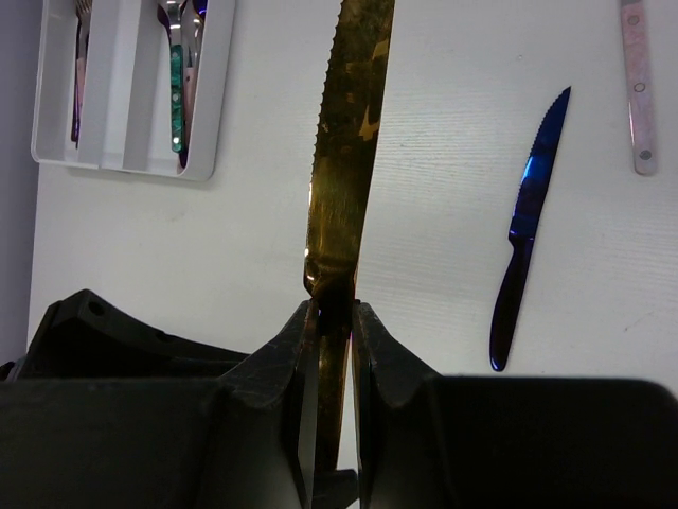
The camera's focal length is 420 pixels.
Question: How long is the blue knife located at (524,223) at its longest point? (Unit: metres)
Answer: Best guess, 0.204 m.

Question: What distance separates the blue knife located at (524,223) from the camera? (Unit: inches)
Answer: 12.2 in from the camera.

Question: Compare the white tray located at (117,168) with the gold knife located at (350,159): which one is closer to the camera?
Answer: I'd say the gold knife.

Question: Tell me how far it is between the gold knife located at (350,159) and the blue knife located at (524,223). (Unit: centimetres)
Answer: ~23.1 cm

